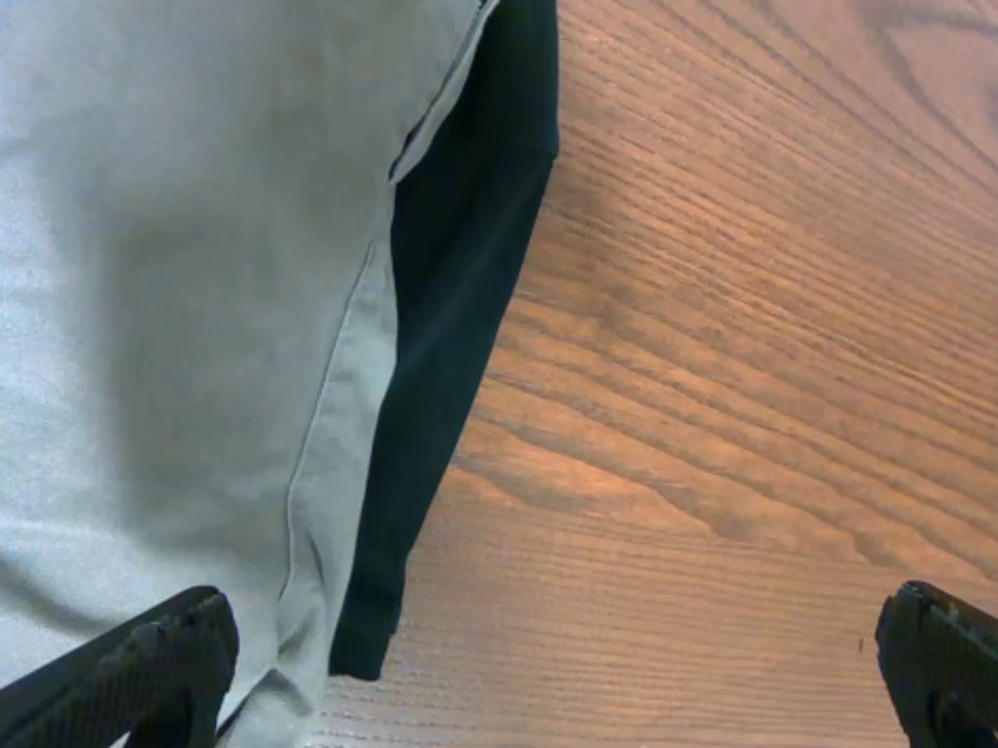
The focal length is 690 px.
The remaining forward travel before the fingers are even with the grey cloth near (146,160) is 10.3 cm.
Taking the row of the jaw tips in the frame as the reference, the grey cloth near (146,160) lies above it.
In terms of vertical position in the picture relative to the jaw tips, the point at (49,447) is further up.
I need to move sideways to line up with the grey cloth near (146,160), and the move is 10.2 cm to the left.
